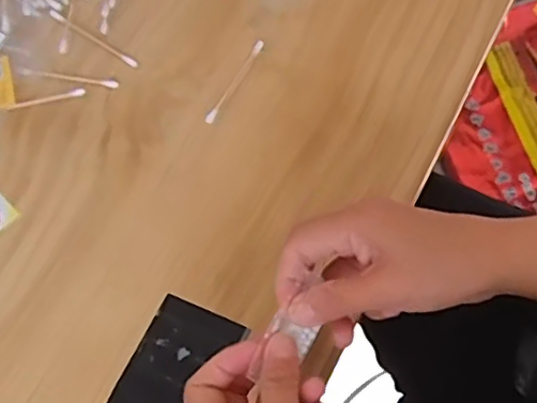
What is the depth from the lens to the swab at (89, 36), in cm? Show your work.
Edges: (52, 12), (138, 65)
Real span across the line of sight ≈ 7.3 cm
Span in the image = √((138 − 52)² + (65 − 12)²) = 101 px
Focal length ≈ 660 px
Distance from the camera = focal length × real span ÷ span in the image = 660 × 7.3 ÷ 101 = 47.7 cm
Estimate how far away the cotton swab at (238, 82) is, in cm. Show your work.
Edges: (263, 40), (206, 124)
Real span across the line of sight ≈ 7.2 cm
Span in the image = √((263 − 206)² + (124 − 40)²) = 102 px
Distance from the camera = focal length × real span ÷ span in the image = 660 × 7.2 ÷ 102 = 46.6 cm
